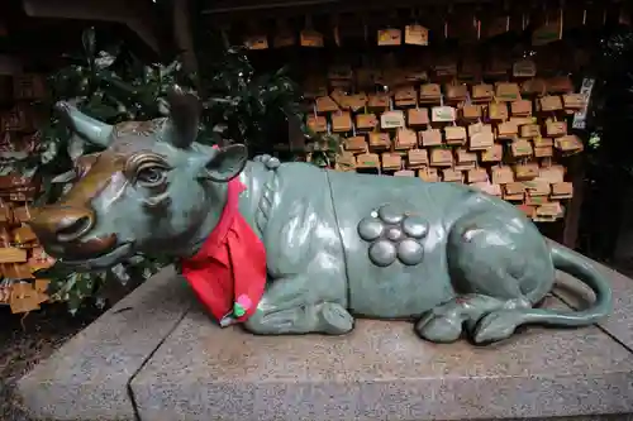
**Need to know how long the bronze ox statue is before moving on.**
About 1.37 m.

**How wide does the red fabric knot measure?**
Maybe 0.21 m.

**distance the red fabric knot at pixel <229, 264> and the bronze ox statue at pixel <305, 234>**
approx 0.20 m

